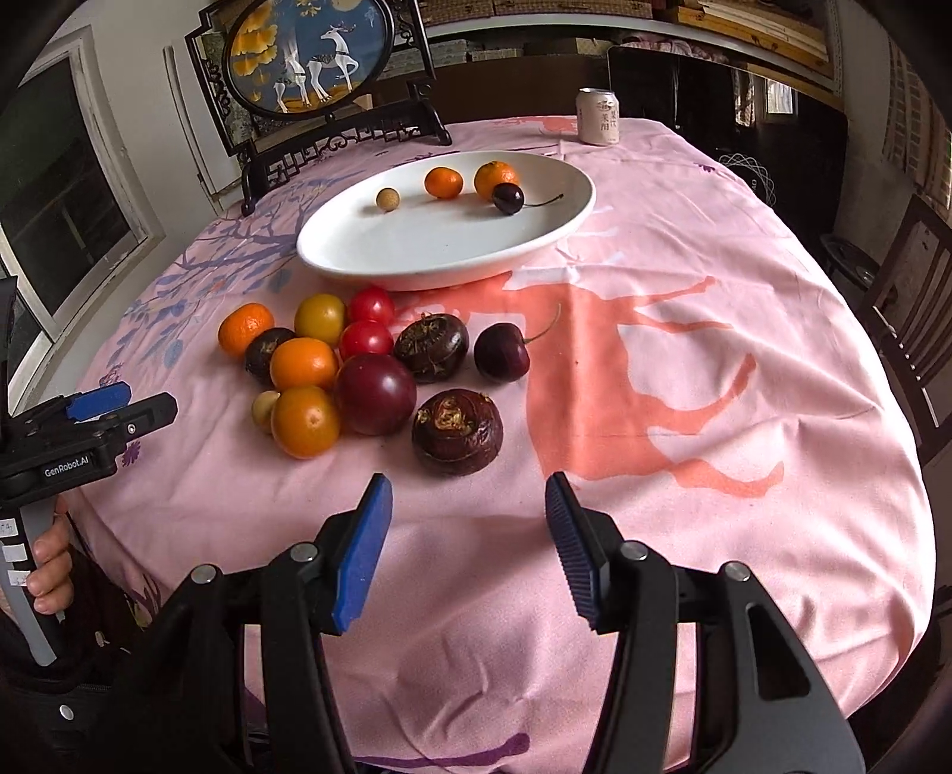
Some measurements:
would the brown wrinkly fruit be more than 2 cm across
Reply YES or NO. -> YES
what is distance between the brown wrinkly fruit located at (456, 432) and the can located at (598, 116)
Reply in plain English. -> Taking depth into account, the brown wrinkly fruit and the can are 51.3 cm apart.
